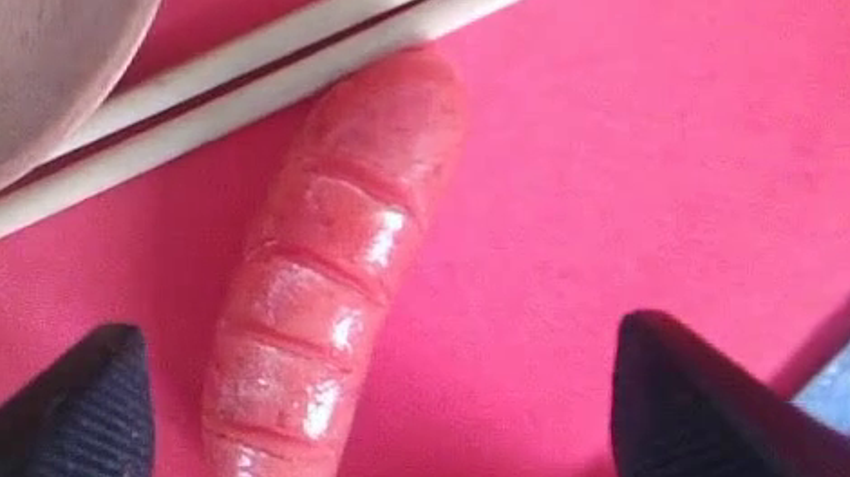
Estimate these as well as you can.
- Estimate the straight-line distance from the gripper tips to the sausage at (319, 279). Use inches. Just the number.
= 1.2
